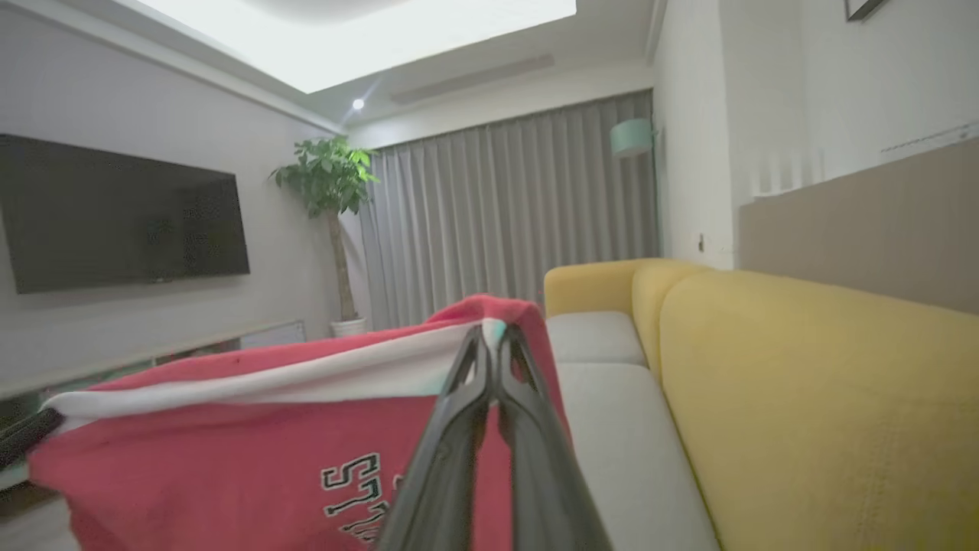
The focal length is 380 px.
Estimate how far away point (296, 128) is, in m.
3.31
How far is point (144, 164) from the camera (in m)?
2.07
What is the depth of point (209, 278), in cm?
247.5
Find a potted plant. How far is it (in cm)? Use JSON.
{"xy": [327, 177], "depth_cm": 321.5}
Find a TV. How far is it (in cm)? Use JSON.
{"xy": [117, 219], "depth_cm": 192.0}
